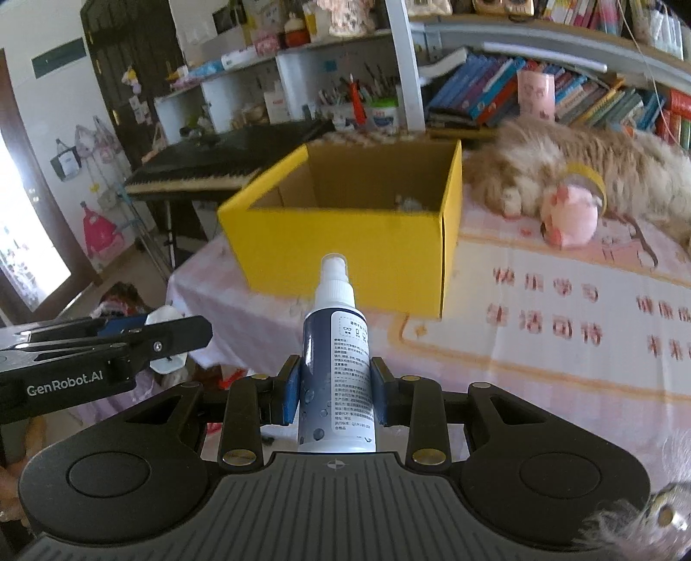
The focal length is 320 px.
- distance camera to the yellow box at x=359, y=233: 11 inches
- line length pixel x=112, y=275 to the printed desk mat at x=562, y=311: 109 inches
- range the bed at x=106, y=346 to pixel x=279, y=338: not in view
